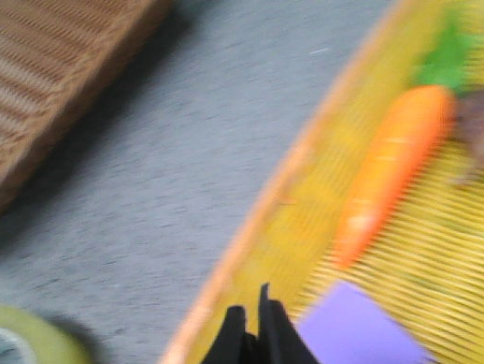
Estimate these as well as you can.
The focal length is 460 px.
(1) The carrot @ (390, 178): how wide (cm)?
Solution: around 4.0cm
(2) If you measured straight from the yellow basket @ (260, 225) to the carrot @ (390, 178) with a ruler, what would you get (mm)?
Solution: around 103mm
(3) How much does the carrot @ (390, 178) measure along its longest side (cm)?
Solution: around 17.4cm
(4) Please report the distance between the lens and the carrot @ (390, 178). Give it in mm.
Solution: around 317mm
